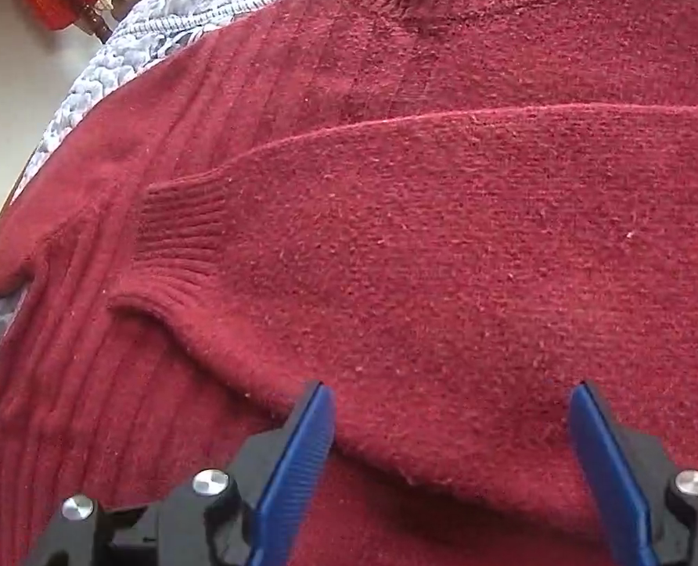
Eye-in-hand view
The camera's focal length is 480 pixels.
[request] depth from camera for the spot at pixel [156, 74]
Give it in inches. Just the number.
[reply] 12.4
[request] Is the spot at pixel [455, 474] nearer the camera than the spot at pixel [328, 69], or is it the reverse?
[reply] spot at pixel [455, 474]
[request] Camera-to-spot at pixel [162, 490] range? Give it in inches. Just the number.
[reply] 6.9
